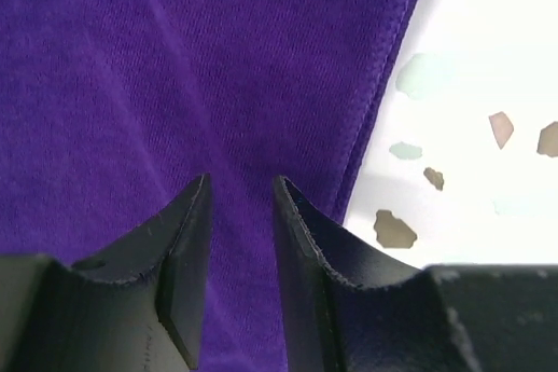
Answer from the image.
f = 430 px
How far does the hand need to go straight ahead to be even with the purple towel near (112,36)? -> 5.8 cm
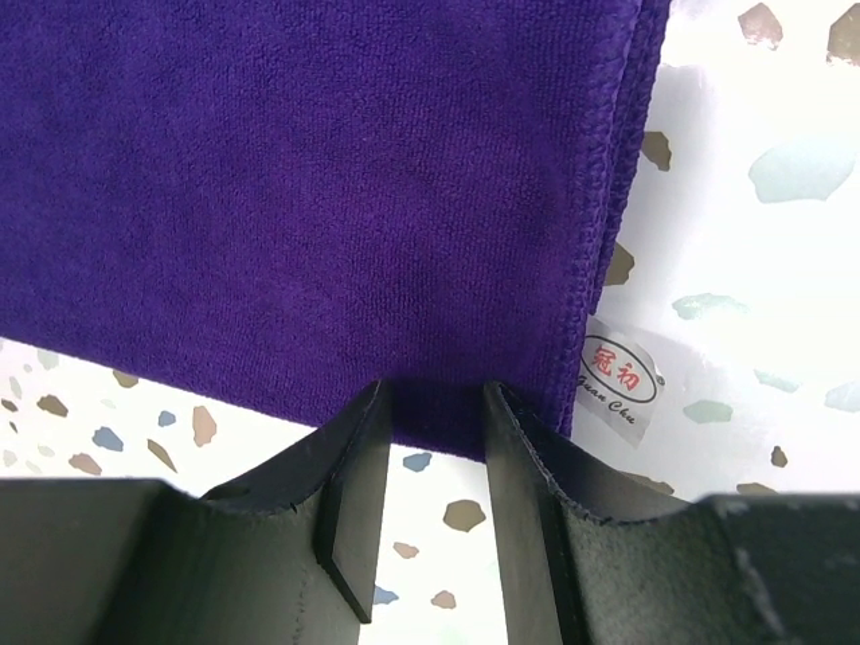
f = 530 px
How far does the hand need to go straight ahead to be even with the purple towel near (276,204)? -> 3.9 cm
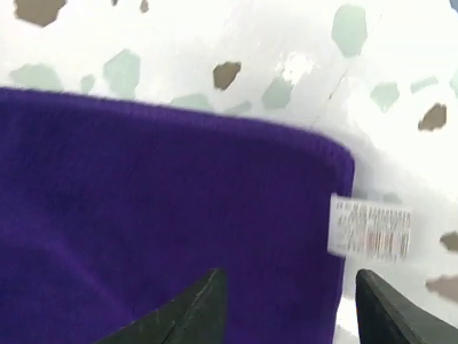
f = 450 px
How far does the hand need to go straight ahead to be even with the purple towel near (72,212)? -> 4.2 cm
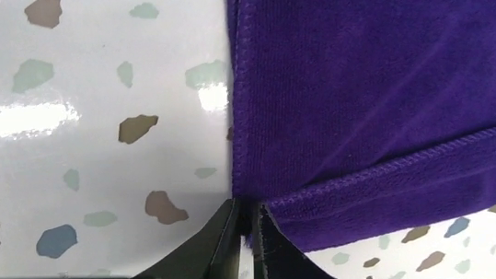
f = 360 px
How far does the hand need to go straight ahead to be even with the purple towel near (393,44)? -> 4.8 cm
